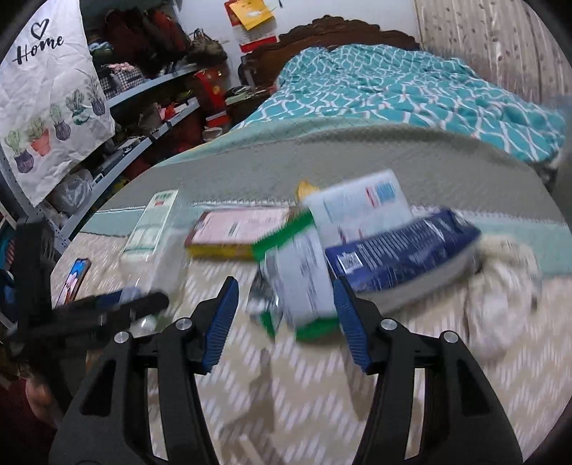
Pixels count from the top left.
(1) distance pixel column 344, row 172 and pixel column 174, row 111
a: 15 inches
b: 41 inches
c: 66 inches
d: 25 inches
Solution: c: 66 inches
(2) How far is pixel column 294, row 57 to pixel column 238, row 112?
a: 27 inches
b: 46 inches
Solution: a: 27 inches
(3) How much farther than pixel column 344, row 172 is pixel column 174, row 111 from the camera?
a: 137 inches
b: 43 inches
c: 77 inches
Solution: b: 43 inches
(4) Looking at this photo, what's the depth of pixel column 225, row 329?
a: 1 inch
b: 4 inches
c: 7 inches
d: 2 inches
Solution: b: 4 inches
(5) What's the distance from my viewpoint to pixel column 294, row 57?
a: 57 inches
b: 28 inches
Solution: a: 57 inches
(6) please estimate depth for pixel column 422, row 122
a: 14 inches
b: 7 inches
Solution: a: 14 inches
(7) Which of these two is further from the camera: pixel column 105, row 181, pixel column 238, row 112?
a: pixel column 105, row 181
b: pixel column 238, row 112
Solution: b: pixel column 238, row 112
